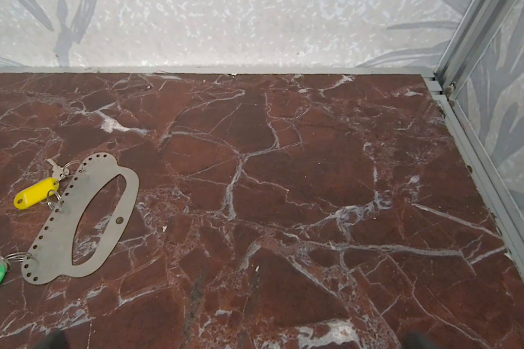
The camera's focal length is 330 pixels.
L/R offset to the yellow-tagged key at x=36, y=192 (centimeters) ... left by 21
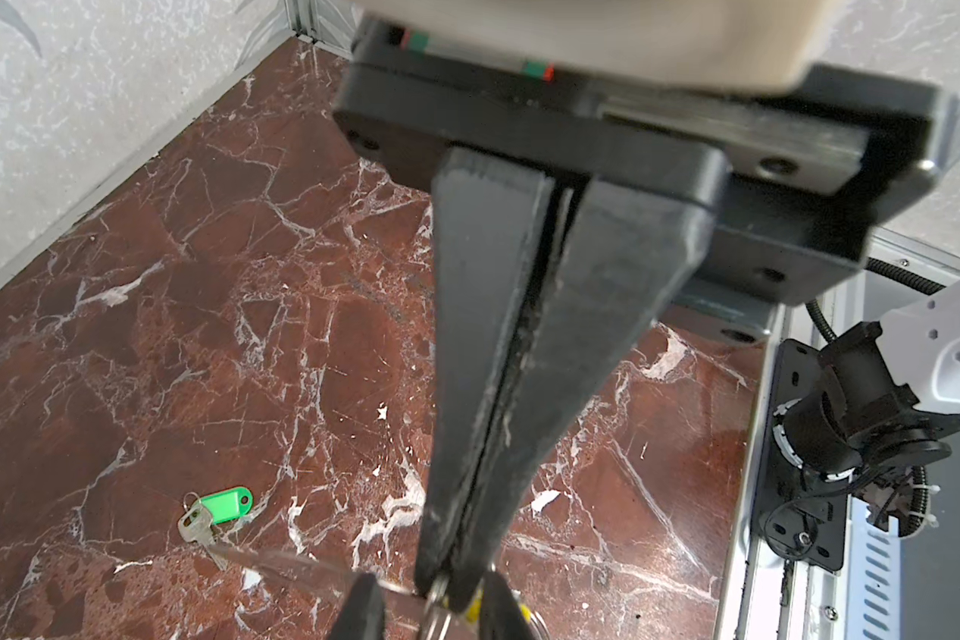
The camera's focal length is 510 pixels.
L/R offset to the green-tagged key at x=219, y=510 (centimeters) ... left by 17
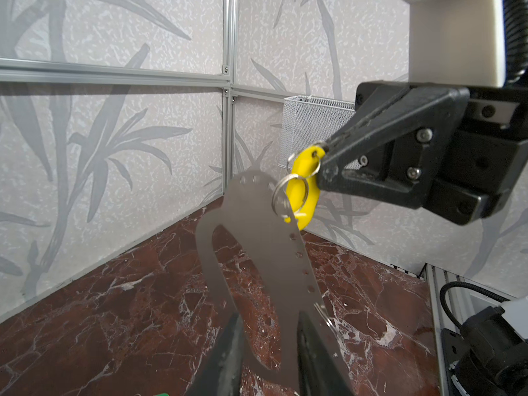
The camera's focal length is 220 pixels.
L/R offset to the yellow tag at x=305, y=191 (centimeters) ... right by 2
